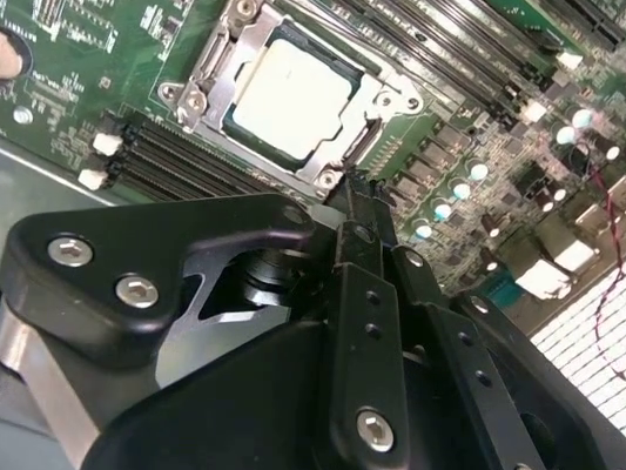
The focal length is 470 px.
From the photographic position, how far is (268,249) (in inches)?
4.09

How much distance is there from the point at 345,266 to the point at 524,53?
0.491 ft

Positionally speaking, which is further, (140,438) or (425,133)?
(425,133)

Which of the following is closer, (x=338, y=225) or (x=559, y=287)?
(x=338, y=225)

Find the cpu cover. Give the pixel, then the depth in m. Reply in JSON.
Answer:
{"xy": [365, 105], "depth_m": 0.201}

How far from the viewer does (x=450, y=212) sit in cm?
23.0

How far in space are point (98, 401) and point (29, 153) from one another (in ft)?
0.67

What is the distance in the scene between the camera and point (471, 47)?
7.56 inches

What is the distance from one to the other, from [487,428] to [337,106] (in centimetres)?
15.8

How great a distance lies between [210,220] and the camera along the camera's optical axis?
0.310 ft

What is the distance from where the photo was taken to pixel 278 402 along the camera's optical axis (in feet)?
0.23

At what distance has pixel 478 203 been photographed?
23.6 cm

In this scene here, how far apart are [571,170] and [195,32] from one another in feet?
0.59

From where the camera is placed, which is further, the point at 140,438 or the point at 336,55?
the point at 336,55

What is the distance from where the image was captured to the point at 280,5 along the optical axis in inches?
7.24

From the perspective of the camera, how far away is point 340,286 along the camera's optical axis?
0.09m

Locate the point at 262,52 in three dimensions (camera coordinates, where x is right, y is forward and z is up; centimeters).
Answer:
(-2.1, 19.0, 7.5)

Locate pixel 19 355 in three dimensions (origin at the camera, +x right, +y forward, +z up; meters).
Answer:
(-0.045, 0.073, -0.019)
